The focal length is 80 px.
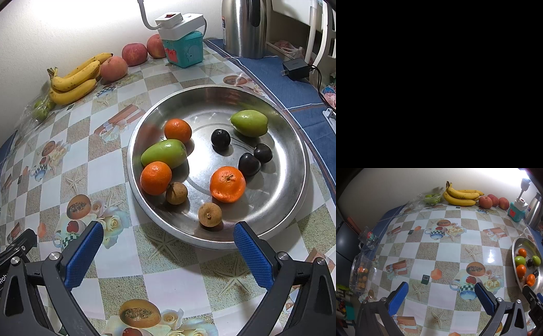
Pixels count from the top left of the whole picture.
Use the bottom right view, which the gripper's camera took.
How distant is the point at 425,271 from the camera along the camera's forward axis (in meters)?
0.21

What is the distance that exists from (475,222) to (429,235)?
0.601 ft

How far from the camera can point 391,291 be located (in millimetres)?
204

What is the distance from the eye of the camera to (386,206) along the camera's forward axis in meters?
0.47

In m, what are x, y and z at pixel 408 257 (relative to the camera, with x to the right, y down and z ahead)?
(-0.104, -0.003, 0.244)

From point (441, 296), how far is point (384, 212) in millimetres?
844

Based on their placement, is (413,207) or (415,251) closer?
(415,251)

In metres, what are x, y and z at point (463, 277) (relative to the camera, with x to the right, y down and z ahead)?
(0.058, 0.048, 0.189)

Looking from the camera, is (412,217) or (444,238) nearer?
(444,238)

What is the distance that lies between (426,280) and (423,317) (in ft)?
0.34

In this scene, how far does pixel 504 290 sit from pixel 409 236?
0.37 metres

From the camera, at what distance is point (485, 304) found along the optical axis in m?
0.07

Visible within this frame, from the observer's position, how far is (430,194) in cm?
38.0

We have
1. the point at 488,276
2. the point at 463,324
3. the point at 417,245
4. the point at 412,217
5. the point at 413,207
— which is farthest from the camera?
the point at 413,207

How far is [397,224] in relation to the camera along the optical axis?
0.34 meters

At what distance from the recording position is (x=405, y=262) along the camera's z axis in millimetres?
238

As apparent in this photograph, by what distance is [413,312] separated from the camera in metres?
0.17
